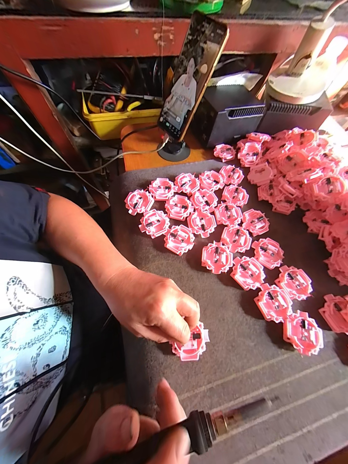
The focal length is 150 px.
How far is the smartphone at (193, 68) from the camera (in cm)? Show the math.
Edges: (214, 18), (165, 132)
Physical size parallel to the image plane ~ 22.8 cm
Apparent size = sqrt((214 - 165)**2 + (132 - 18)**2) = 124 px
Distance = focal length * physical size / apparent size = 150 * 22.8 / 124 = 27.6 cm
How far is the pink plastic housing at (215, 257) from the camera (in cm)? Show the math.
Edges: (214, 240), (214, 273)
Physical size parallel to the image plane ~ 5.8 cm
Apparent size = 273 - 240 = 33 px
Distance = focal length * physical size / apparent size = 150 * 5.8 / 33 = 26.4 cm
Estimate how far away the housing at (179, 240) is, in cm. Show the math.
Edges: (166, 232), (192, 248)
Physical size parallel to the image plane ~ 5.4 cm
Apparent size = sqrt((192 - 166)**2 + (248 - 232)**2) = 31 px
Distance = focal length * physical size / apparent size = 150 * 5.4 / 31 = 26.1 cm
